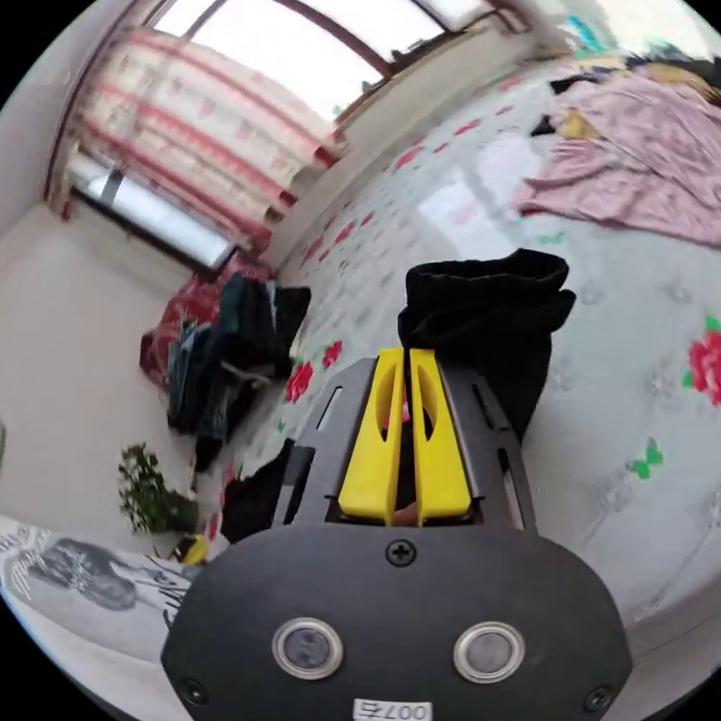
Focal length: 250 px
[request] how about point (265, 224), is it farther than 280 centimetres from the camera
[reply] no
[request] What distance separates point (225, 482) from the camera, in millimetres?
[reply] 836 millimetres from the camera.
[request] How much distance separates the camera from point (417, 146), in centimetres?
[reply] That's 100.4 centimetres.
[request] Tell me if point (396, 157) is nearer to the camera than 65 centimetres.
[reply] no
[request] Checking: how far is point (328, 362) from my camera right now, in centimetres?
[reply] The camera is 61.8 centimetres from point (328, 362).
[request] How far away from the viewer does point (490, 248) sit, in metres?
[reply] The depth is 0.372 metres.
